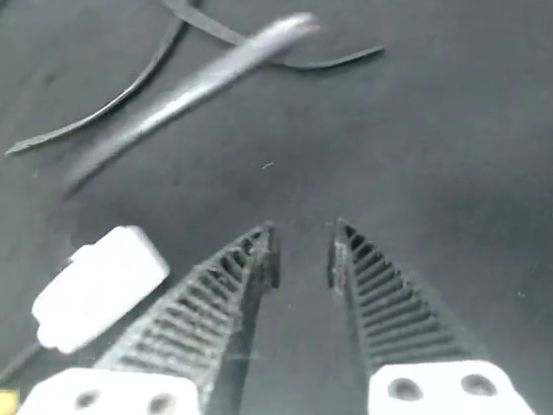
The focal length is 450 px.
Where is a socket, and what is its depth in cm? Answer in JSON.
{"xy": [99, 285], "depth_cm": 19.8}
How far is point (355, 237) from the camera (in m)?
0.122
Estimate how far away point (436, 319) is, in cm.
9.2
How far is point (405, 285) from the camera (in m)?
0.102
